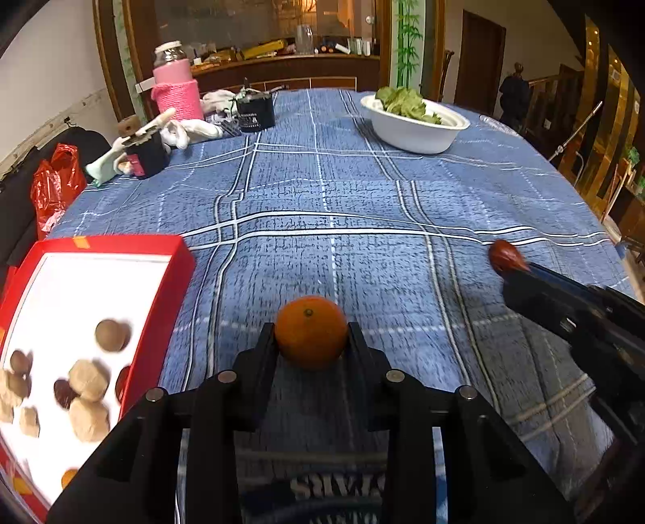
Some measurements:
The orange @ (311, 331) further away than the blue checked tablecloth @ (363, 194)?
no
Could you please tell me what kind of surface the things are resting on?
They are on a table covered with a blue cloth that has a pattern of white lines.
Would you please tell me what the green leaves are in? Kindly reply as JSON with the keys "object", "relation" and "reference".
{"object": "green leaves", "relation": "in", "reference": "white bowl"}
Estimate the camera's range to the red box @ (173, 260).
5.5 inches.
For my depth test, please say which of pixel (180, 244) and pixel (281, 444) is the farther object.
I think pixel (180, 244).
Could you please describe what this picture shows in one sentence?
Black gripper jaws are around an orange fruit above a table covered in blue cloth, with a red-rimmed white tray of small brown and tan objects on the left and a white bowl of green leaves at the back.
